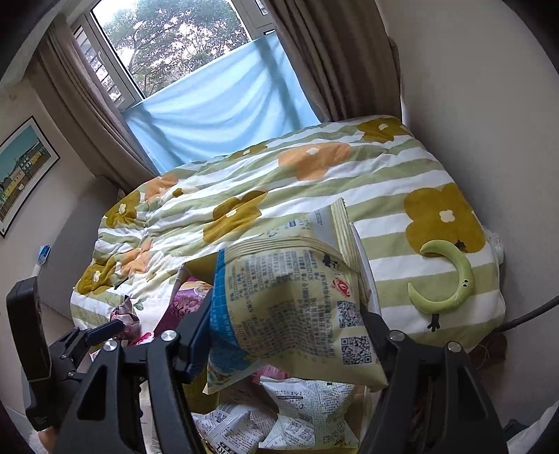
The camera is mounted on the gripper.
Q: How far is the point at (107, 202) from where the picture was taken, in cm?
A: 118.0 centimetres
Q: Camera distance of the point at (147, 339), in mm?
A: 358 millimetres
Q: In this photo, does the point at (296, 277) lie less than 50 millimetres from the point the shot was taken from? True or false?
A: false
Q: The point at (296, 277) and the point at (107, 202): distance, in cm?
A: 169.6 centimetres
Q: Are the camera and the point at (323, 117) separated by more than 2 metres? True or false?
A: false
